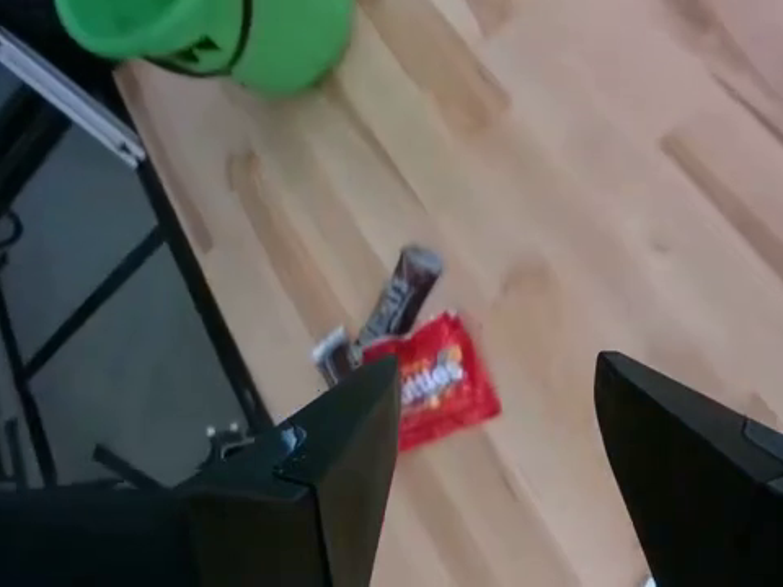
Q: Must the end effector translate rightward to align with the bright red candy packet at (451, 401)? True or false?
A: False
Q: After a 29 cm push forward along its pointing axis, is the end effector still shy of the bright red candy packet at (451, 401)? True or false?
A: False
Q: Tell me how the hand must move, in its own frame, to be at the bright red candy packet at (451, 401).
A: 1.7 cm to the left, 11.9 cm down and 18.2 cm forward
